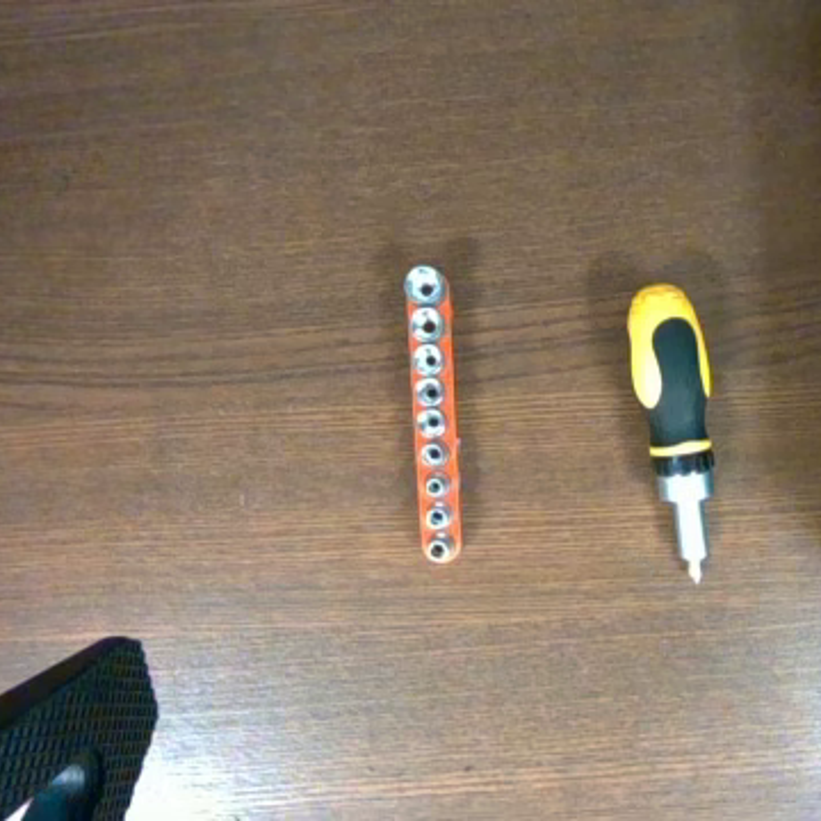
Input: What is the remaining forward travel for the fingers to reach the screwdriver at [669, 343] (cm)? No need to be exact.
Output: 19 centimetres.
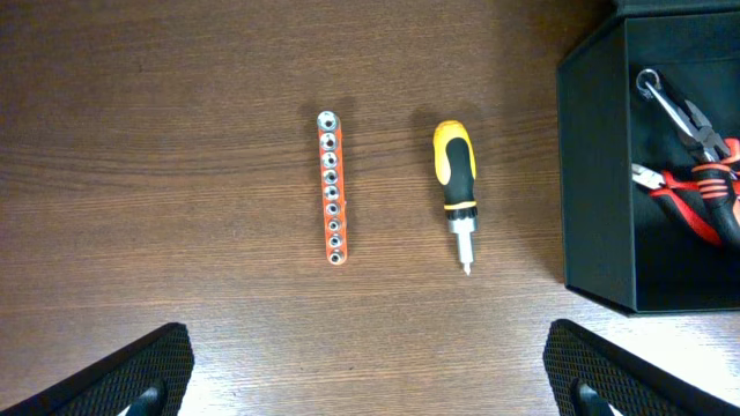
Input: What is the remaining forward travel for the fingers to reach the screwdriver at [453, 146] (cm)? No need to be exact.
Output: 20 centimetres.
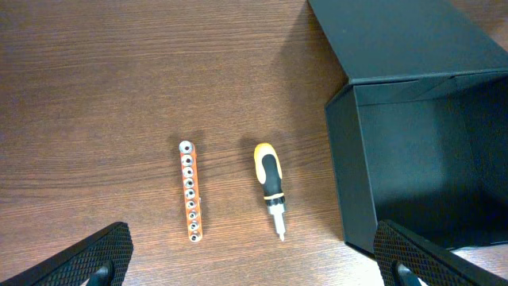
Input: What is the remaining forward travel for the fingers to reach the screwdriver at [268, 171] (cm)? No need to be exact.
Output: 19 centimetres.
